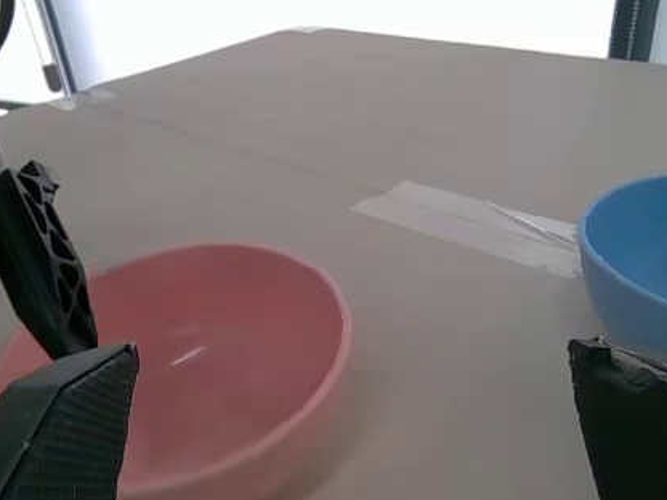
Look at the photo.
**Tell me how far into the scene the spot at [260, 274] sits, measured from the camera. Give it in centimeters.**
27.6 cm

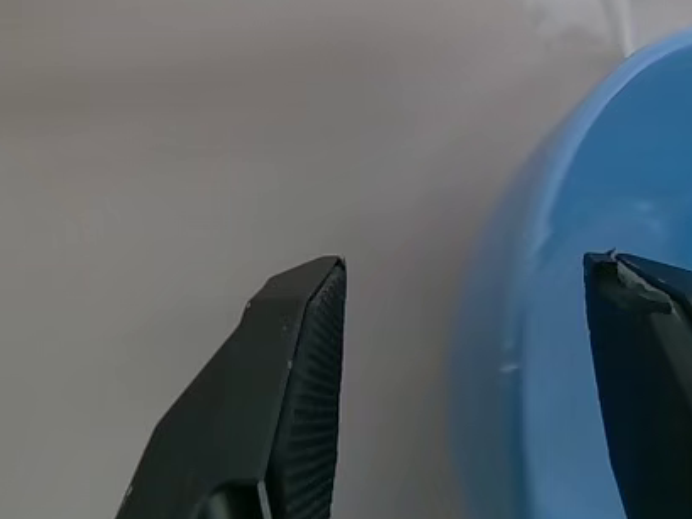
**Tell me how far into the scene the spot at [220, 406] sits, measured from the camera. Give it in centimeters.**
6.8 cm

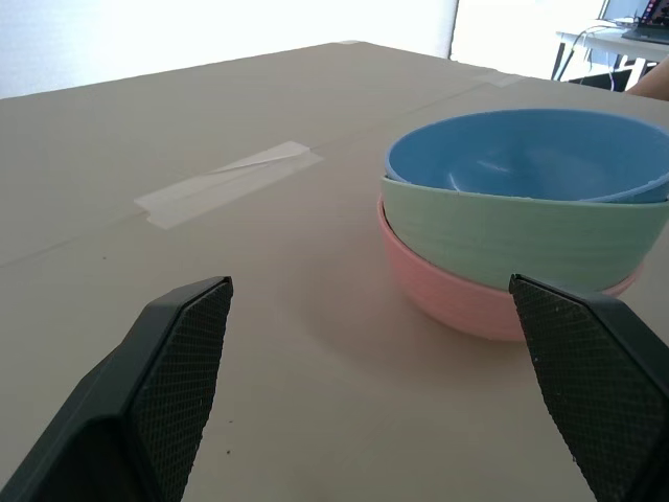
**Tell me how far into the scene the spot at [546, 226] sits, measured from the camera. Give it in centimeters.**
16.0 cm

